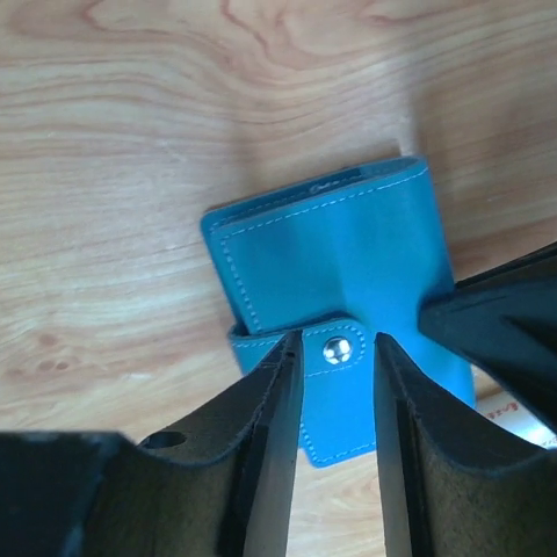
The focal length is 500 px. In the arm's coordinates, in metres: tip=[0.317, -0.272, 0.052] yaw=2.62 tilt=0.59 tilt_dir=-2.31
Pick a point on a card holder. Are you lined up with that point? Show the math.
Card holder: pixel (327, 248)
Spot straight below the gripper: (327, 312)
Gap right in the picture ≈ 0.000 m
Gap up in the picture ≈ 0.023 m
Picture right, in the arm's axes = (cos(yaw), sin(yaw)) = (cos(2.62), sin(2.62)) = (-0.867, 0.498)
Picture up, in the arm's axes = (-sin(yaw), cos(yaw)) = (-0.498, -0.867)
Move = gap right × picture right + gap up × picture up = 0.000 × (-0.867, 0.498) + 0.023 × (-0.498, -0.867) = (-0.011, -0.020) m
Goal = tip + move = (0.317, -0.272) + (-0.011, -0.020) = (0.306, -0.292) m
Length of the move = √((-0.011)² + (-0.020)²) = 0.023 m
Lined up (within 0.02 m)? 0.023 ≥ 0.02, so no
